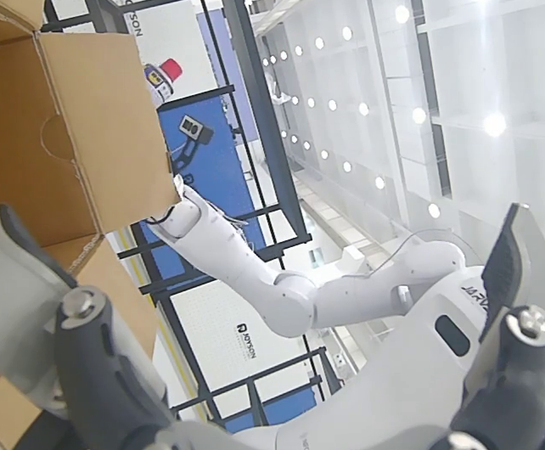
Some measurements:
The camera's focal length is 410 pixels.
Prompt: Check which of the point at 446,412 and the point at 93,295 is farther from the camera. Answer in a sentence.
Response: The point at 446,412 is the more distant one.

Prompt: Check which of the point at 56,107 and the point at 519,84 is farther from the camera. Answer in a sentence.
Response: The point at 519,84 is the more distant one.

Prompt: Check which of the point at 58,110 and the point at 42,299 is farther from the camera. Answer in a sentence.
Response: The point at 58,110 is the more distant one.

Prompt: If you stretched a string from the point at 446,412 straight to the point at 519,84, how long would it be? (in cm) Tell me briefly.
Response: About 408.9 centimetres.

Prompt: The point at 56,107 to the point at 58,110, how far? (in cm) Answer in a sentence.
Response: It comes to 0.4 centimetres.

